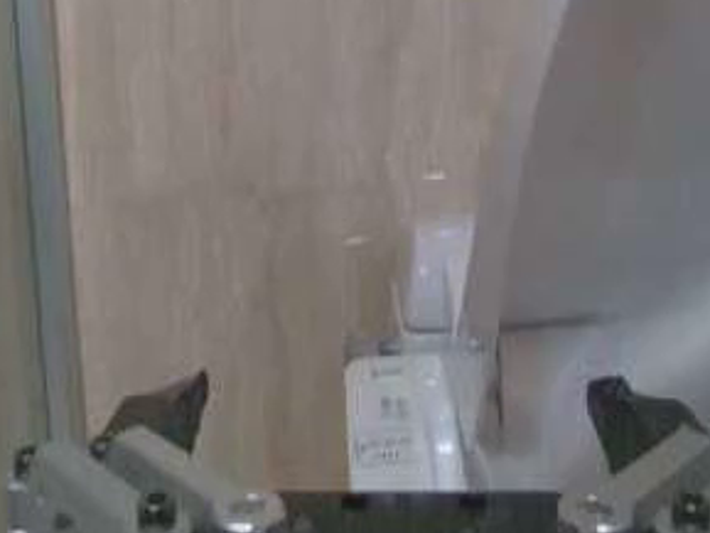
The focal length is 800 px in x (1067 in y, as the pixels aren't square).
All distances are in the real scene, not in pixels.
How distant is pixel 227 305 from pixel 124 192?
150 millimetres

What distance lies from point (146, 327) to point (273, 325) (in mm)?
145

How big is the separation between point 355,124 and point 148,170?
0.233 metres

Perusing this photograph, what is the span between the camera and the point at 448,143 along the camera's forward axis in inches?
35.51

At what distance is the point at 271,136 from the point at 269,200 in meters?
0.055

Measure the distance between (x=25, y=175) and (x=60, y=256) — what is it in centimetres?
7.8

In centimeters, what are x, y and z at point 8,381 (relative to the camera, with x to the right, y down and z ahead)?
(-36.0, 8.8, 84.9)

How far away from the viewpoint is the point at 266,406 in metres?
0.948

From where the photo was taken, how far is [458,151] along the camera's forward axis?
35.62 inches

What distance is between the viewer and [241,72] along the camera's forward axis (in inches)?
34.37

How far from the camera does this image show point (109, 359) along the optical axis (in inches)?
36.71

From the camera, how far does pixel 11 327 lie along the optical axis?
33.34 inches

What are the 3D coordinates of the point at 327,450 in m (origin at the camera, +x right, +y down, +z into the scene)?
(-0.032, 0.159, 0.954)

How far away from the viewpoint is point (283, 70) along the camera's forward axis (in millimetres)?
874

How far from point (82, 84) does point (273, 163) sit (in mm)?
218

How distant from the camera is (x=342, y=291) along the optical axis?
92.9 centimetres

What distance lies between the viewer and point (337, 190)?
0.906 m

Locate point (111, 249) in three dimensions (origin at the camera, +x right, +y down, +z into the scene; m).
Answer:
(-0.274, -0.016, 0.907)
